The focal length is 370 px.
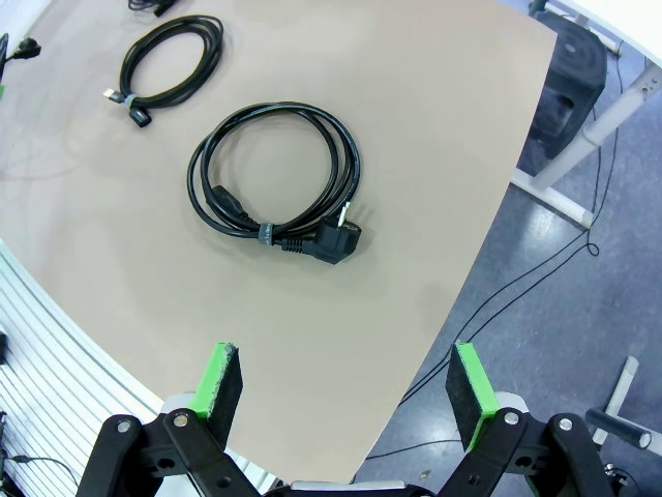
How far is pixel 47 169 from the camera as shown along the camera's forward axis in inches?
16.10

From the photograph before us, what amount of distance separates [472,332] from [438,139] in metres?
0.962

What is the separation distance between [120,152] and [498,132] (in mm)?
428

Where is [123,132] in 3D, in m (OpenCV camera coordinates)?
(-0.261, -0.156, 0.396)

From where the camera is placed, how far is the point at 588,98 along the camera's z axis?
85.4cm

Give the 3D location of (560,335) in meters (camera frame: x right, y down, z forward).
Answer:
(0.783, 0.270, 1.115)

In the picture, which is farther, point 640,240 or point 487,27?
point 640,240

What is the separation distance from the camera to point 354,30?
377 mm

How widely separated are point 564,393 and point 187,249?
1293 millimetres

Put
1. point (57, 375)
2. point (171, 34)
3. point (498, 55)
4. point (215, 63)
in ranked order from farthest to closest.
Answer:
1. point (57, 375)
2. point (171, 34)
3. point (215, 63)
4. point (498, 55)

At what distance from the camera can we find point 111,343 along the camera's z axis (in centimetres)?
35.7

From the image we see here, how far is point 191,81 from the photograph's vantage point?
1.241 feet

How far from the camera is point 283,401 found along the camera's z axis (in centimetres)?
32.7

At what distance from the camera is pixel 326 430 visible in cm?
31.8

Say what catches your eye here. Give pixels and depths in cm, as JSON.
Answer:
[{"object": "chunky angled plug", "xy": [336, 241], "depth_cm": 31.7}]

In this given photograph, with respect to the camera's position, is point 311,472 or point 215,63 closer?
point 311,472

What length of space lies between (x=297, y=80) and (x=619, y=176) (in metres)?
1.406

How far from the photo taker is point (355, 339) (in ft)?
1.077
